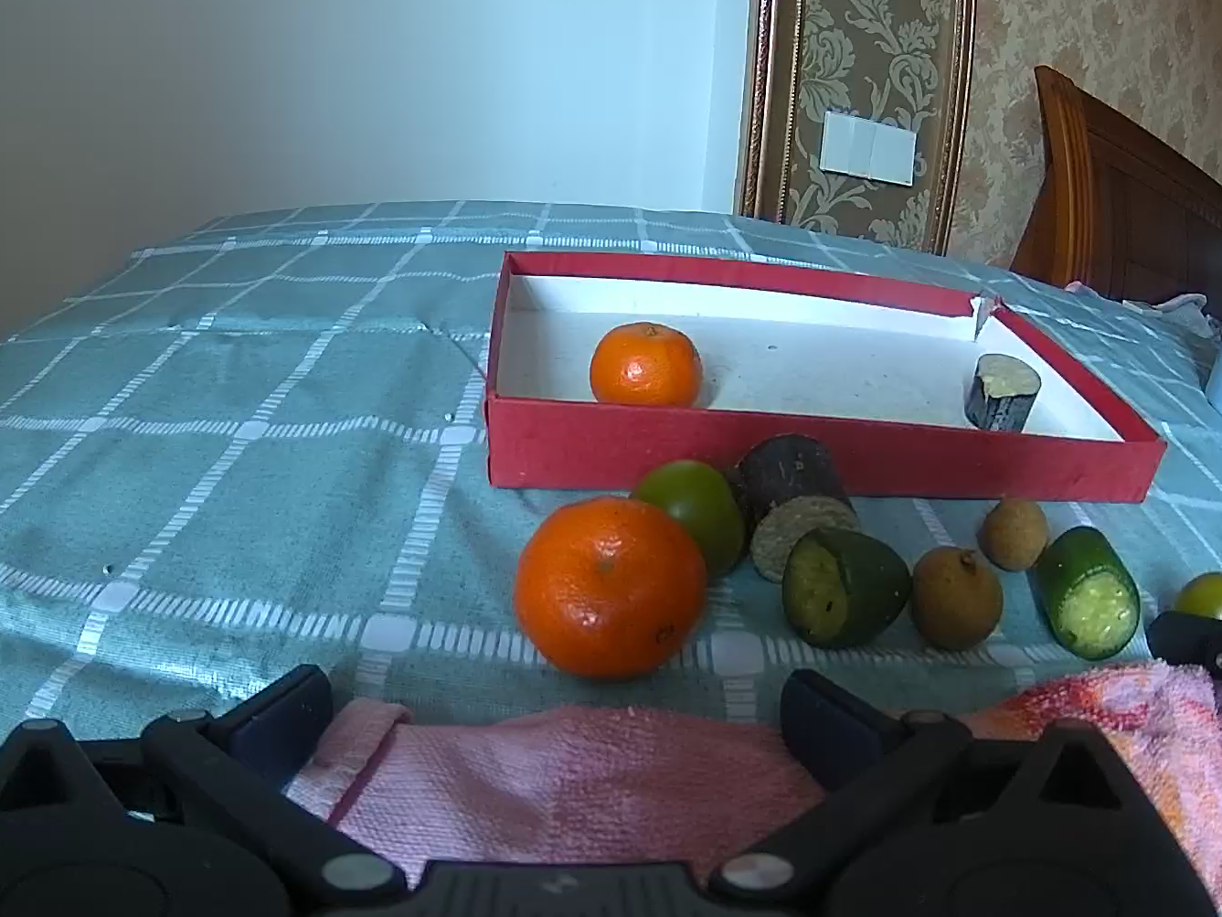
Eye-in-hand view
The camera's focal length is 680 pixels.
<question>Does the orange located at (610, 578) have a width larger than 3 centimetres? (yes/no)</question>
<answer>yes</answer>
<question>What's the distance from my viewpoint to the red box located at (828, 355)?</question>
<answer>33.7 centimetres</answer>
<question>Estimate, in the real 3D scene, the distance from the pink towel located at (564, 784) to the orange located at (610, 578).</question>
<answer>4.6 centimetres</answer>
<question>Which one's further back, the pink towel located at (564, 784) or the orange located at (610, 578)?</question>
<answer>the orange</answer>
